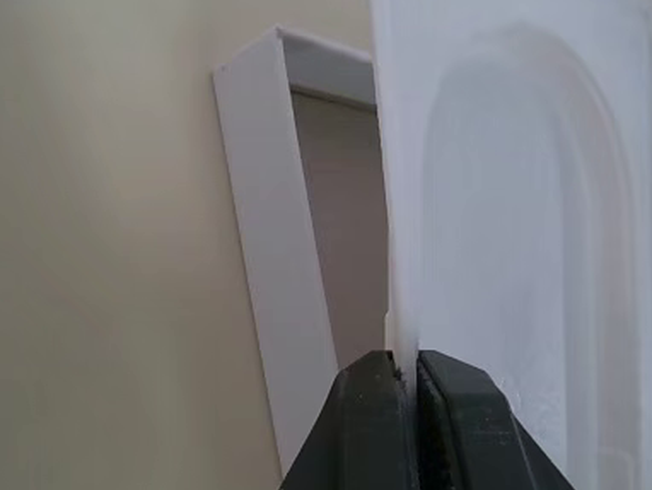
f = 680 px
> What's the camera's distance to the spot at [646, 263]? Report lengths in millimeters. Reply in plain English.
The depth is 167 millimetres.
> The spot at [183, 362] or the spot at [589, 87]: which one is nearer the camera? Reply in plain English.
The spot at [183, 362].
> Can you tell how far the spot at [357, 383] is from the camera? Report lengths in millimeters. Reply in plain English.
It's 82 millimetres away.
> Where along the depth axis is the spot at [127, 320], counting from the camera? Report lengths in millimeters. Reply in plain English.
123 millimetres or so.
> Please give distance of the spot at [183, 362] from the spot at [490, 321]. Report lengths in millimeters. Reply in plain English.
Estimated: 64 millimetres.
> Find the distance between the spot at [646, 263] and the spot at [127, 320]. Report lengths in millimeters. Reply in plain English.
My estimate is 125 millimetres.
